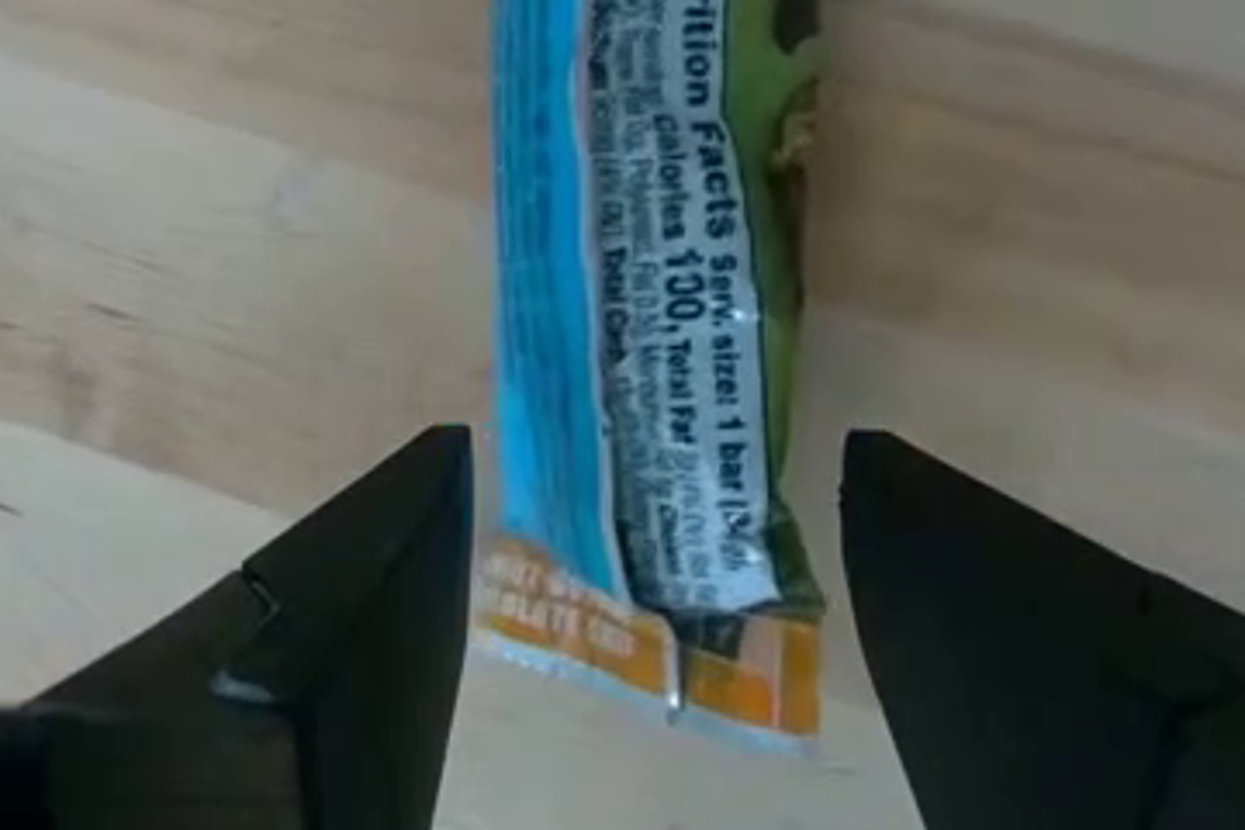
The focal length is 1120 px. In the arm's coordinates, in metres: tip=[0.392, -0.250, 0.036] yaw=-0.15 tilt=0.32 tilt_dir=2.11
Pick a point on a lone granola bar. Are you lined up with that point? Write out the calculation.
Lone granola bar: at (651, 236)
Spot straight below the gripper: (659, 475)
Gap right in the picture ≈ 0.000 m
Gap up in the picture ≈ 0.024 m
Picture right, in the arm's axes = (cos(yaw), sin(yaw)) = (cos(-0.15), sin(-0.15)) = (0.989, -0.149)
Picture up, in the arm's axes = (-sin(yaw), cos(yaw)) = (0.149, 0.989)
Move = gap right · picture right + gap up · picture up = 0.000 · (0.989, -0.149) + 0.024 · (0.149, 0.989) = (0.004, 0.024) m
Target = tip + move = (0.392, -0.250) + (0.004, 0.024) = (0.396, -0.226) m
Distance to move = √(0.004² + 0.024²) = 0.024 m
Lined up (within 0.02 m)? 0.024 ≥ 0.02, so no
